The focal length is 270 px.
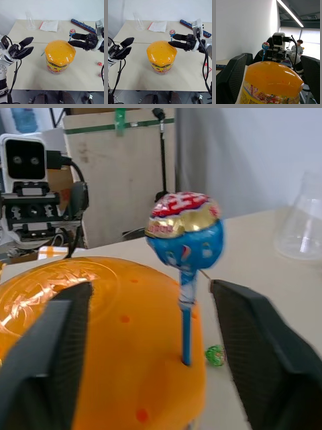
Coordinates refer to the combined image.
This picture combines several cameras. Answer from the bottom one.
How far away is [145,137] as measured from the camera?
0.966 meters

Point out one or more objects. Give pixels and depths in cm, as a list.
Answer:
- lollipop [185, 228]: 11.3 cm

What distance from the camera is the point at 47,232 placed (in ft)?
0.852

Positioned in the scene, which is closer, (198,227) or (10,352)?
(10,352)

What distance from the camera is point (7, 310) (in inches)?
5.69

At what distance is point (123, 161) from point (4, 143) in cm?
78.2

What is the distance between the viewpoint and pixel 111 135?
36.72 inches

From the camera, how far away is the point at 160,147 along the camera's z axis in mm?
994

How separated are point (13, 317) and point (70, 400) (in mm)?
92

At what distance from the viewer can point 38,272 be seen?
172mm

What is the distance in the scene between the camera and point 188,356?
133mm

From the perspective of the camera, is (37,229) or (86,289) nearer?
(86,289)

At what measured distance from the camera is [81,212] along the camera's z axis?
9.97 inches

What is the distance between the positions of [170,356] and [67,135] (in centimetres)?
97.4

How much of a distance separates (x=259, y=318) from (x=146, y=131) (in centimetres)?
102.9

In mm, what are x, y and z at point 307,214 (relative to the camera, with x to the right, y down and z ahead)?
(300, -112, 564)

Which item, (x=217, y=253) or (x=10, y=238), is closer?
(x=217, y=253)

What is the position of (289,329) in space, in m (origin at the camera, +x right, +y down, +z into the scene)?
(0.034, 0.016, 0.072)
